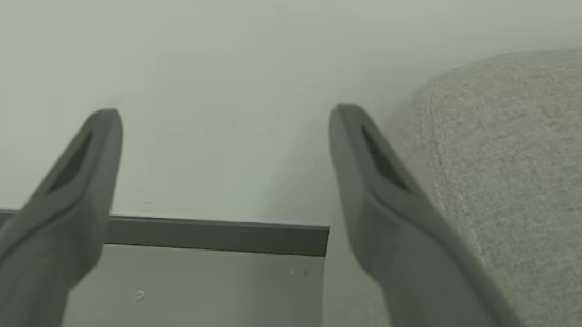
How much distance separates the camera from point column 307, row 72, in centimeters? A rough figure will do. 42
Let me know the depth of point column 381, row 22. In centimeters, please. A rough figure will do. 39
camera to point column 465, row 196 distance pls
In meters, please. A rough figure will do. 0.22
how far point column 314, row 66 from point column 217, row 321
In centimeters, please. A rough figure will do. 28
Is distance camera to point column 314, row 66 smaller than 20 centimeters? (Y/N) N
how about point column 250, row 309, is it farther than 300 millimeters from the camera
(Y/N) Y
